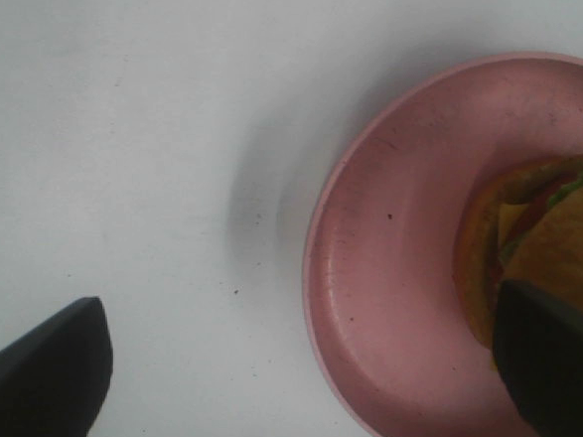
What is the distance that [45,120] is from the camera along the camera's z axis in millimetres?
225

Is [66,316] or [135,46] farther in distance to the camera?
[135,46]

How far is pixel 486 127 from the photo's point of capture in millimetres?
244

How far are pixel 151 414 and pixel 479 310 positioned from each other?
17.2 cm

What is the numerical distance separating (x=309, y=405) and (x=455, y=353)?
0.272ft

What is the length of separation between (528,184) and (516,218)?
0.02 m

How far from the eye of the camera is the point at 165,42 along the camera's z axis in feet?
0.74

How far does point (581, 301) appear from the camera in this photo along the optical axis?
179 millimetres

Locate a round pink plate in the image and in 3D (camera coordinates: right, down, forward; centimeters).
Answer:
(390, 304), at (5.2, 4.5, 26.2)

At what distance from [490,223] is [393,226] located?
0.05 metres

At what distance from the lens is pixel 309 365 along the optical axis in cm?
27.0

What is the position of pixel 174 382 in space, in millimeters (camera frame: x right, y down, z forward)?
(-60, 84, 260)

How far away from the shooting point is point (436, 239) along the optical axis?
257 millimetres

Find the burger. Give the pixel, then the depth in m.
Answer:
[559,243], 0.189 m

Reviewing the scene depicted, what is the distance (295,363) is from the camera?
268 mm

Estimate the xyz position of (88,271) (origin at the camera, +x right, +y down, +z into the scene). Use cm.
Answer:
(-9.8, 2.5, 24.2)

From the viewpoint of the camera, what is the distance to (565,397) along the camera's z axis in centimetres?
9.4

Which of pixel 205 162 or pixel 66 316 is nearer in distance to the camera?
pixel 66 316

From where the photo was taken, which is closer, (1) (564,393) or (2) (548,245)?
(1) (564,393)
